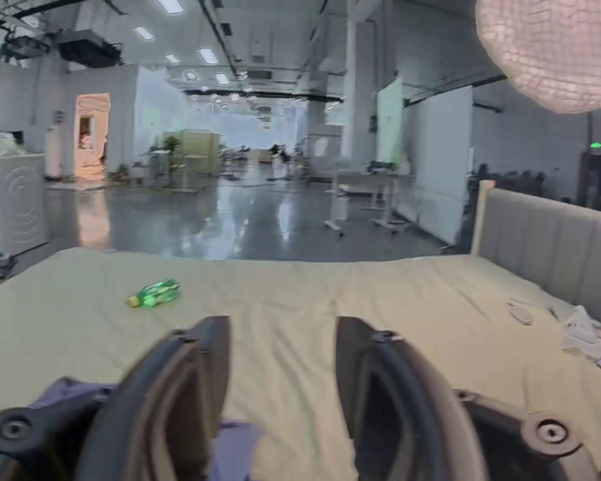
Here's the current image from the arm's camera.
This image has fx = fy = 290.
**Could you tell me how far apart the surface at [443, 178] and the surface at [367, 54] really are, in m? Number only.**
4.03

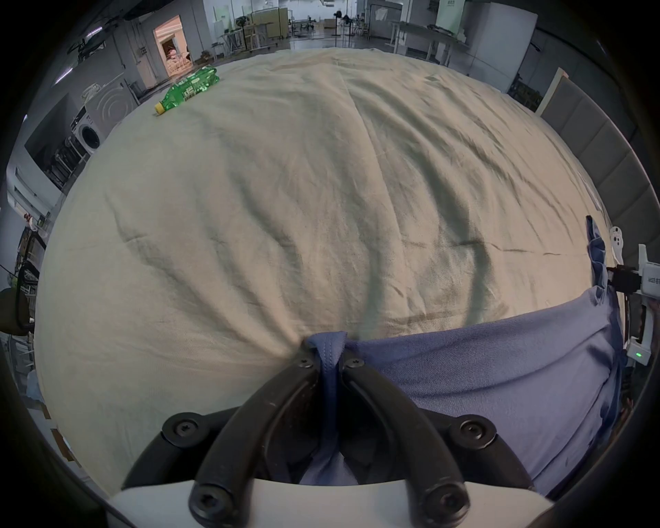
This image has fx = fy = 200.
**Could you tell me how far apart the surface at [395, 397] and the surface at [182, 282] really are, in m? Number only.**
0.14

